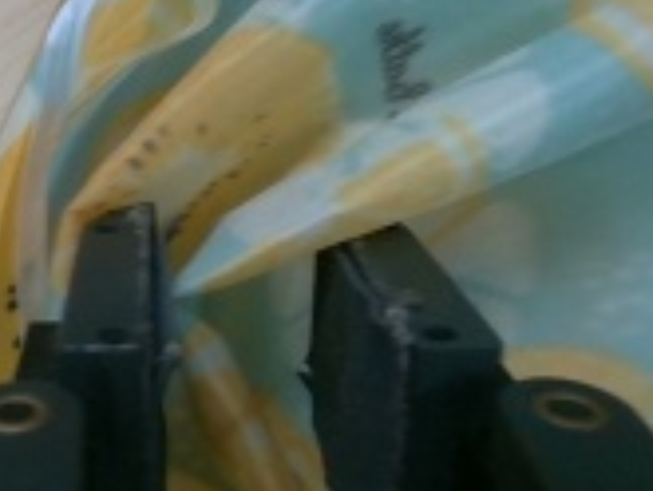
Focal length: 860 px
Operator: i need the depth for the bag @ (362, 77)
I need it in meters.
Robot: 0.111 meters
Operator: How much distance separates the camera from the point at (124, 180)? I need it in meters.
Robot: 0.112 meters
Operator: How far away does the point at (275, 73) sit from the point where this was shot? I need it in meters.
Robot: 0.109 meters
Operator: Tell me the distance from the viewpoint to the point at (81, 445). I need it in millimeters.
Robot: 65 millimeters
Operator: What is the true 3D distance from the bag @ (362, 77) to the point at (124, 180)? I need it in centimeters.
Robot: 3.4 centimeters
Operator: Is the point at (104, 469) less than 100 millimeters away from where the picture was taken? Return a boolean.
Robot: true
